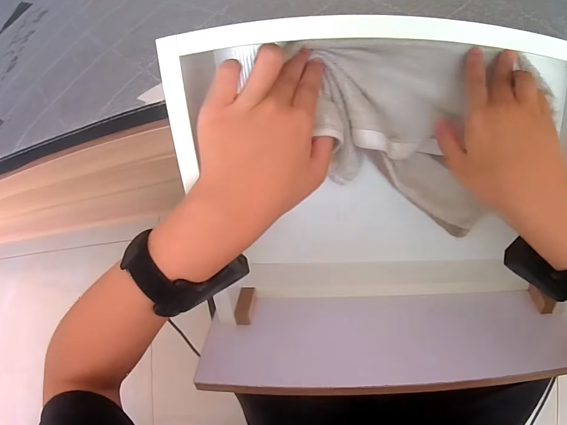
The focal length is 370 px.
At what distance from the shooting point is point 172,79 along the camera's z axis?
0.801 feet

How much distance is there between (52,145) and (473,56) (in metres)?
0.453

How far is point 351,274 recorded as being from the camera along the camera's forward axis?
0.359 m

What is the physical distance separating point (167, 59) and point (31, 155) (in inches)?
11.18

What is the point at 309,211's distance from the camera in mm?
380

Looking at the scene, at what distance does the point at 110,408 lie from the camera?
0.244 m

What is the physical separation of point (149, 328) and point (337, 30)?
0.252 metres

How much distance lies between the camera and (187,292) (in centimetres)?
24.8

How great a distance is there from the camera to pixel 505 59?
10.22 inches

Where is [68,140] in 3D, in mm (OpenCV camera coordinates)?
(-252, -92, 378)

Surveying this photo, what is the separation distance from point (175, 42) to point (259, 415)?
46.4 cm

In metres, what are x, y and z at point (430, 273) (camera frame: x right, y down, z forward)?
(0.149, 0.060, 0.351)

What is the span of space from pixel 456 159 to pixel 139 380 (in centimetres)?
70.1

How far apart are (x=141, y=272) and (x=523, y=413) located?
1.620 feet

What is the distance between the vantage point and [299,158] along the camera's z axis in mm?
246

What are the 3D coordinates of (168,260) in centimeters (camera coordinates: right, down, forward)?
(-7.5, 3.0, 23.2)

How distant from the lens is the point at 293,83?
267 millimetres

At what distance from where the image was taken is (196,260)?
234 mm
